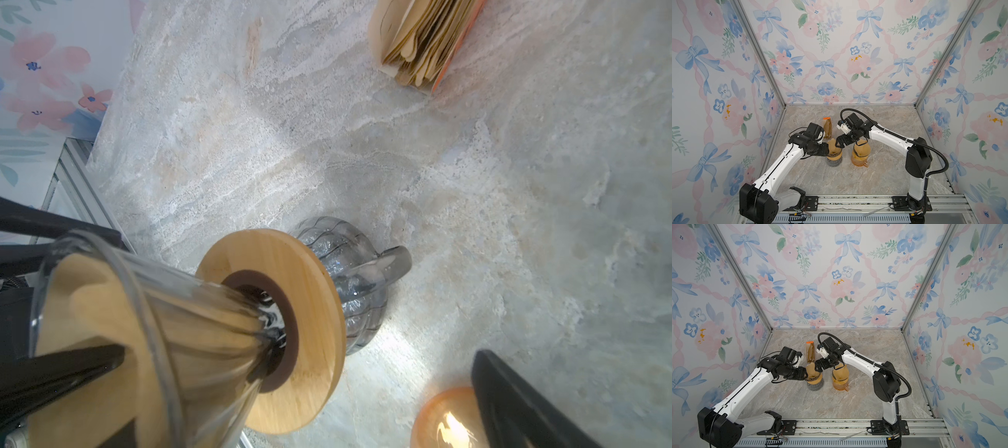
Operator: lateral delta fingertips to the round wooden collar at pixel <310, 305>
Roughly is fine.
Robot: 0.02 m left.
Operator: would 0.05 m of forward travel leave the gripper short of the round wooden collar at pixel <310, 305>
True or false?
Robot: False.
